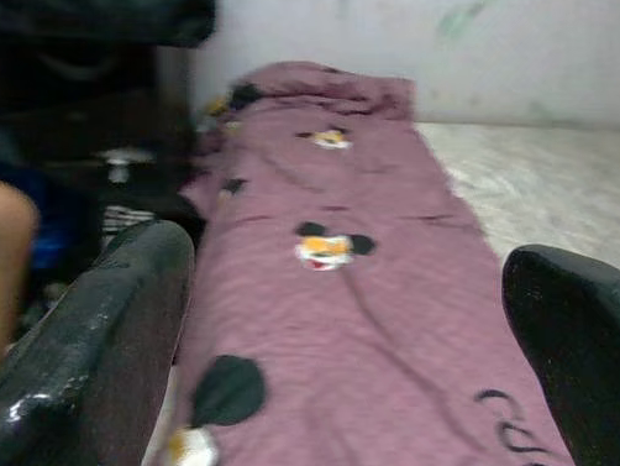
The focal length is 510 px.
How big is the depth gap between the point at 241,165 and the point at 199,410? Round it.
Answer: 52 centimetres
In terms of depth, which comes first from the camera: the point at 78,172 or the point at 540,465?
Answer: the point at 540,465
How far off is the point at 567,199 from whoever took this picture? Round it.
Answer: 104 centimetres
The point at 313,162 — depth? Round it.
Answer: 105 centimetres
